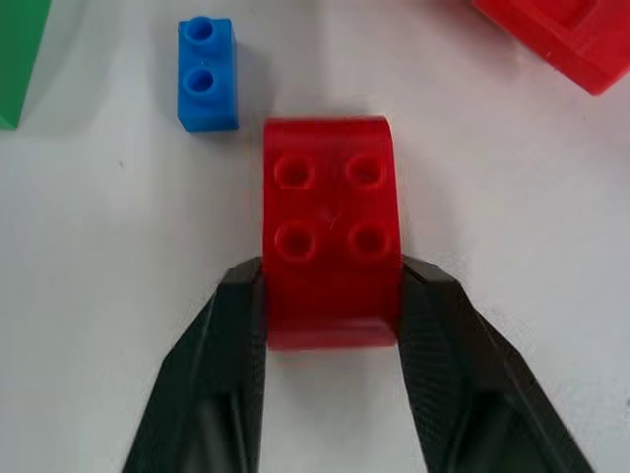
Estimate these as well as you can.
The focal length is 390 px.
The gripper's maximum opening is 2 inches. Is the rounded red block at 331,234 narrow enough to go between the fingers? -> Yes
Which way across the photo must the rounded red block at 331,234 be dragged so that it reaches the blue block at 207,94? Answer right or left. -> Left
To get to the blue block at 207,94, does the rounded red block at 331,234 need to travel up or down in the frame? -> Up
